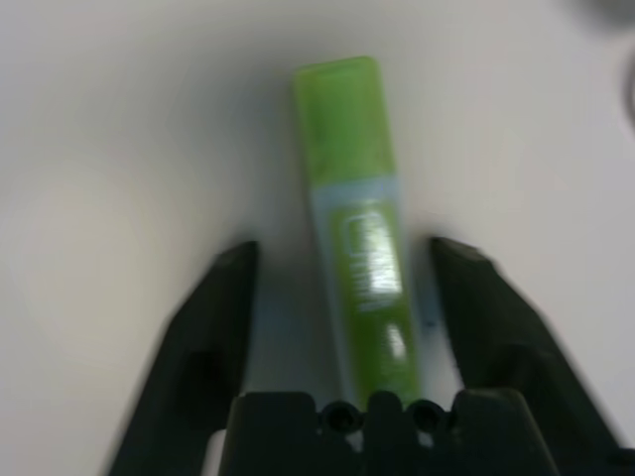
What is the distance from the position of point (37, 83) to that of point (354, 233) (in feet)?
0.34

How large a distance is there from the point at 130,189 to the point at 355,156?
68mm

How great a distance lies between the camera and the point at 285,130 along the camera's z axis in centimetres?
11.8

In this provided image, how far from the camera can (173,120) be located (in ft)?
0.38

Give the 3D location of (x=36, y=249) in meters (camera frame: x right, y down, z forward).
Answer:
(-0.086, 0.003, 0.118)

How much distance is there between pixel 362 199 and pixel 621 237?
3.33 inches

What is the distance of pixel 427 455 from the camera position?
5.5 cm

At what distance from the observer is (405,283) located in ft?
0.35

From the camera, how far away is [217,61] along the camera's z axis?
0.12 metres

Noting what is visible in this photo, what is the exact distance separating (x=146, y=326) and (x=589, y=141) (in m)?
0.15

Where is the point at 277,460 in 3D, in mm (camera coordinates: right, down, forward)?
(-6, 32, 56)

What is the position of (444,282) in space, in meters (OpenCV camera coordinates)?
(0.033, 0.011, 0.102)

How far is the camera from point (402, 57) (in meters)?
0.12

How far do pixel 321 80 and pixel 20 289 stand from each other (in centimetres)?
10.9

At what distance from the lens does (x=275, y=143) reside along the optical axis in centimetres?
11.8

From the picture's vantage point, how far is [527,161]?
0.394 ft

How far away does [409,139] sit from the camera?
4.71 inches

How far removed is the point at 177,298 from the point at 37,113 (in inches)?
2.74
